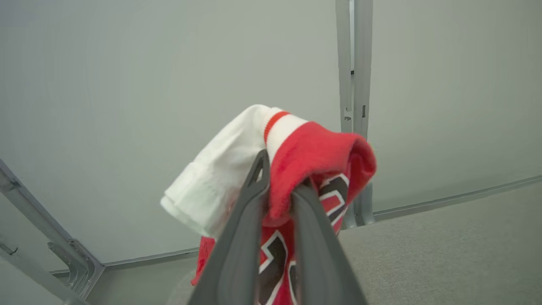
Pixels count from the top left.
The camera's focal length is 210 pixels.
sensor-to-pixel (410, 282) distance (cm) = 29.1
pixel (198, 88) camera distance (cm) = 49.2
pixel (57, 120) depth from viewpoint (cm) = 50.6
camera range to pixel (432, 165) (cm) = 62.9
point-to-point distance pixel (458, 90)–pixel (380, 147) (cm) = 23.9
